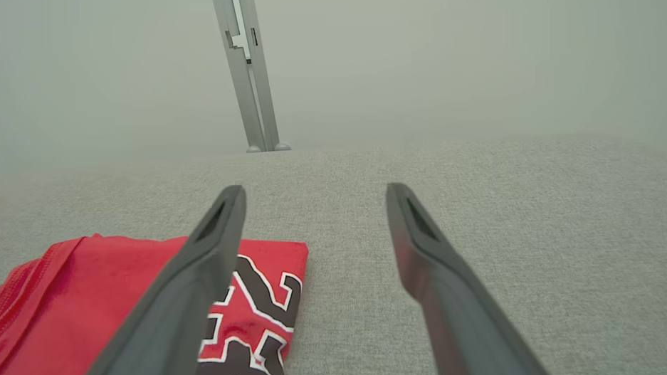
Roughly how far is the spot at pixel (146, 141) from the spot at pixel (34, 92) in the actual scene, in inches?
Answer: 11.5
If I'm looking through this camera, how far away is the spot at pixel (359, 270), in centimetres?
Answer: 28.0
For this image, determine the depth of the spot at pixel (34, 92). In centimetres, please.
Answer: 77.2
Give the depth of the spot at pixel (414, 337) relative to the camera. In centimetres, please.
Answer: 23.3
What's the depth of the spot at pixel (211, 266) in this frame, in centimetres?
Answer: 8.0
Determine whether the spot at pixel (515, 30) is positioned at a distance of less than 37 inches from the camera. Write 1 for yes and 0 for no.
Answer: 1
